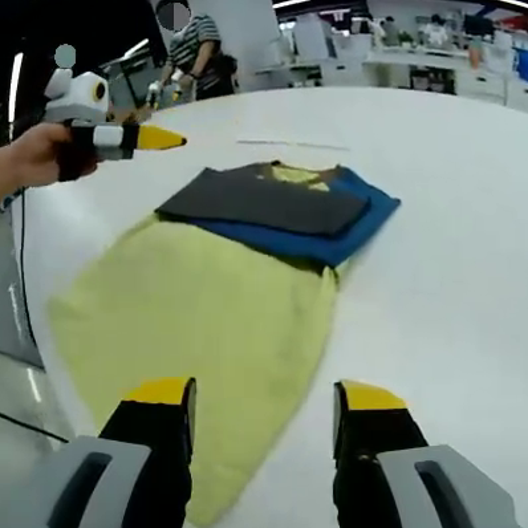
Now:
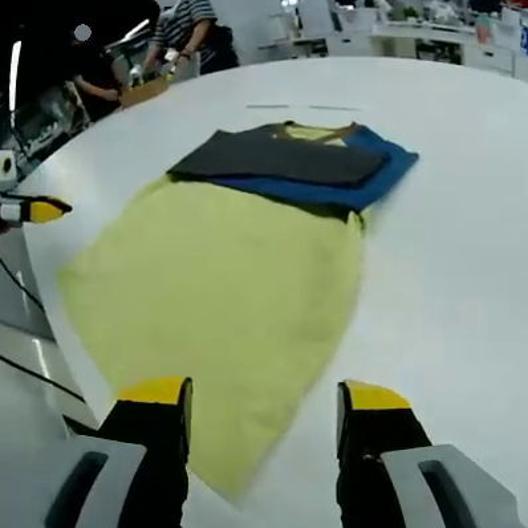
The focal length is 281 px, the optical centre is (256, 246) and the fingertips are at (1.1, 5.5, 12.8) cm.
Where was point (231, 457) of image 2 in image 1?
[206, 495]
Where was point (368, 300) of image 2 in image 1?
[337, 354]
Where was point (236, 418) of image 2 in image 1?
[210, 463]
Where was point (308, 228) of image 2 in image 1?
[284, 281]
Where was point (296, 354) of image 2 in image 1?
[265, 408]
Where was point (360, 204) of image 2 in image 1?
[335, 259]
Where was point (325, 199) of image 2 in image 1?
[302, 251]
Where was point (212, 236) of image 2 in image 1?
[193, 284]
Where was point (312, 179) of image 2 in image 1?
[291, 228]
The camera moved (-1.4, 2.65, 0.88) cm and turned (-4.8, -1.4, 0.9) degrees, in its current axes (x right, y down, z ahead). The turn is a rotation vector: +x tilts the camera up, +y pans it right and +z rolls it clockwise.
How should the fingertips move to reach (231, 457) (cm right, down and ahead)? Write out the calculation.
In image 1: (206, 495)
Lens distortion: too large to triangulate
Estimated depth ≈ 13.5 cm
Right of the camera ≈ -1.5 cm
Down from the camera ≈ 12.8 cm
From the fingertips = (right, down, depth) - fingertips = (-1.5, 12.8, 13.5) - (1.1, 5.5, 12.8) = (-2.6, 7.3, 0.7) cm
Between the fingers? no
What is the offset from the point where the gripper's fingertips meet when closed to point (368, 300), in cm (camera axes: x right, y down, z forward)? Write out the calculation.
In image 1: (337, 354)
Lens distortion: too large to triangulate
Estimated depth ≈ 18.0 cm
Right of the camera ≈ 7.7 cm
Down from the camera ≈ 3.7 cm
From the fingertips = (right, down, depth) - fingertips = (7.7, 3.7, 18.0) - (1.1, 5.5, 12.8) = (6.6, -1.8, 5.2) cm
Between the fingers? no
